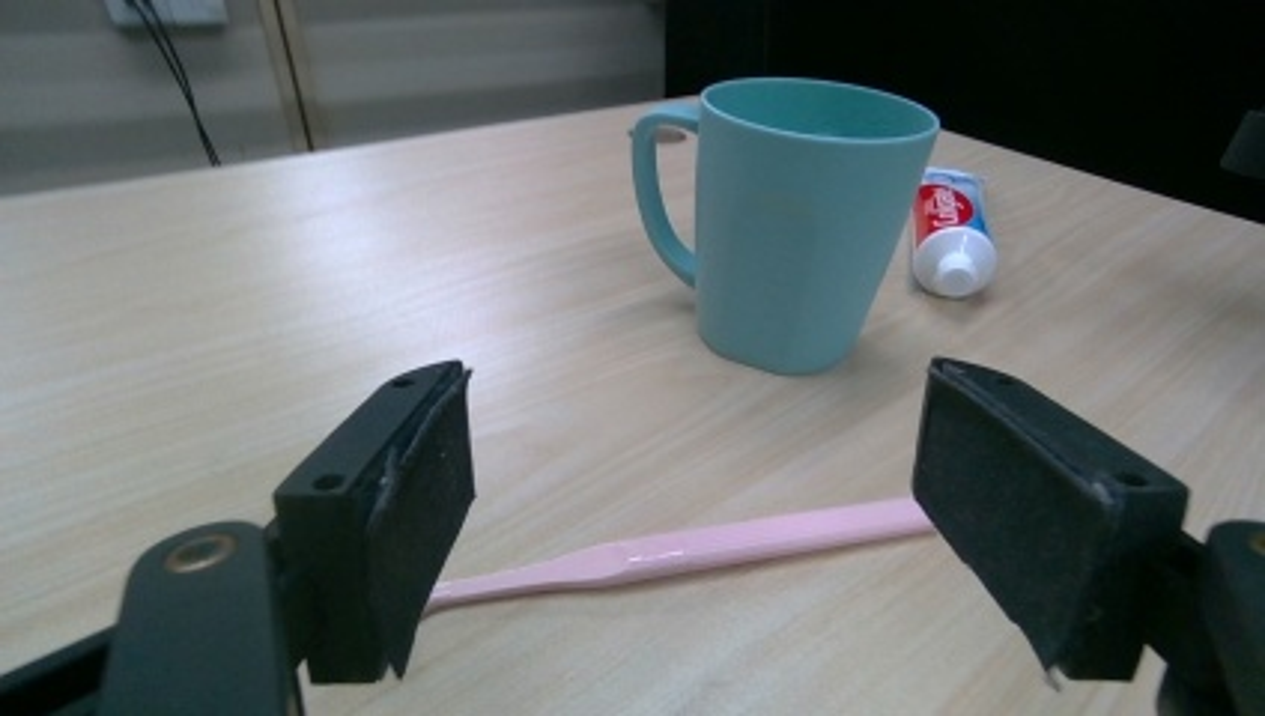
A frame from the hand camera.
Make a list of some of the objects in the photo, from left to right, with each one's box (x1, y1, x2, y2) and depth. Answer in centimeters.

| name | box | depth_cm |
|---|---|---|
| pink toothbrush | [424, 498, 934, 615] | 18.7 |
| teal mug | [632, 78, 940, 376] | 21.6 |
| toothpaste tube | [910, 167, 996, 298] | 31.0 |

